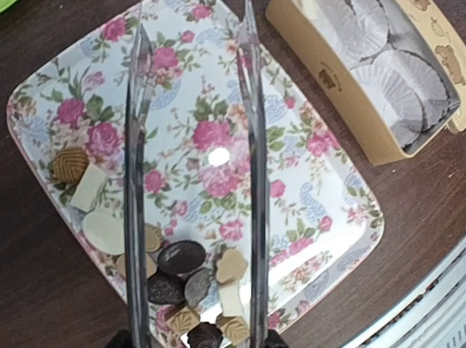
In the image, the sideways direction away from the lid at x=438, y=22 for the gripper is left.
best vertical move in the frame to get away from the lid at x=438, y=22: down
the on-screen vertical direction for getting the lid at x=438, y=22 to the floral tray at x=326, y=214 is down
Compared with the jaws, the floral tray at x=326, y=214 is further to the right in the image.
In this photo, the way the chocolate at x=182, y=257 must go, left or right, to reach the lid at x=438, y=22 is right.
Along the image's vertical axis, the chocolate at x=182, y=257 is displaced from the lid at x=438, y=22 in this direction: down.
